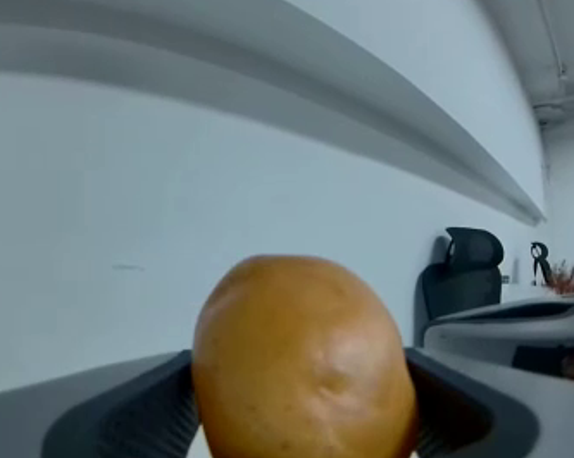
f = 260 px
Q1. distance from camera to the food at pixel [307, 388]?
1. 5.1 cm 2. 10.5 cm 3. 2.5 cm
A1. 1

Q2. camera to the point at [130, 195] distance pls
1. 69.4 cm 2. 129.0 cm 3. 37.3 cm
A2. 3

Q3. How far is the point at [199, 202] from me, looking through this camera?
1. 79.6 cm 2. 267.7 cm 3. 43.4 cm 4. 146.0 cm
A3. 3

Q4. How far away from the viewer does the point at [521, 209] sit?
1. 200.2 cm 2. 113.6 cm 3. 64.5 cm
A4. 1

Q5. What depth does the camera see the point at [195, 23] at?
1. 38.6 cm 2. 80.4 cm 3. 167.2 cm
A5. 1

Q6. is the camera less than 20 cm away from the point at [145, 21]
1. No 2. Yes
A6. 1

